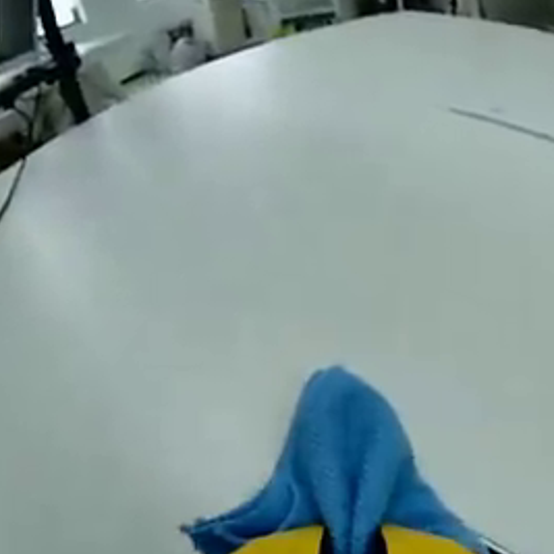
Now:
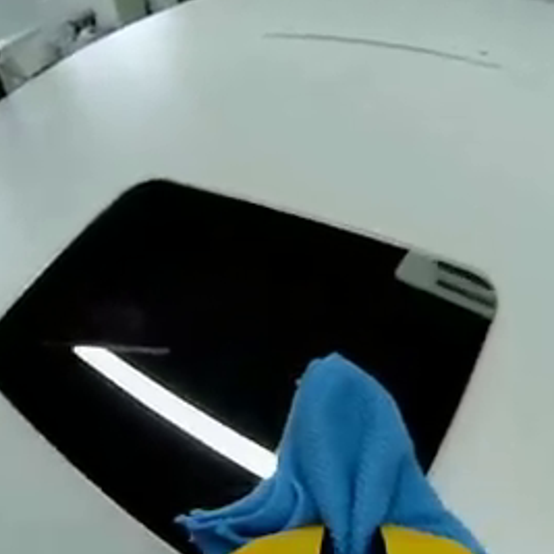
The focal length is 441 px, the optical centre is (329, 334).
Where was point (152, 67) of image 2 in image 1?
[294, 130]
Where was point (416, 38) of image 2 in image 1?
out of view
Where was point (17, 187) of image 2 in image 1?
[84, 340]
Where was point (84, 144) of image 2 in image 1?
[200, 277]
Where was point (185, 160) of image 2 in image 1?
[422, 414]
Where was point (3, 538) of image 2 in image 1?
out of view
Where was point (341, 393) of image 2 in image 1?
moved
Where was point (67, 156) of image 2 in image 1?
[171, 299]
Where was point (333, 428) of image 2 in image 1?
moved
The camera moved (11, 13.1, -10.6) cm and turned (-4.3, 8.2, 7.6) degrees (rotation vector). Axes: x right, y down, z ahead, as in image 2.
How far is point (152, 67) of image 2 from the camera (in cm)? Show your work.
In image 1: (294, 130)
Lens distortion: too large to triangulate
Depth ≈ 42.2 cm
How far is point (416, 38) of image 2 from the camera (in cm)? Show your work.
In image 1: out of view, so can't triangulate
Depth ≈ 41.1 cm
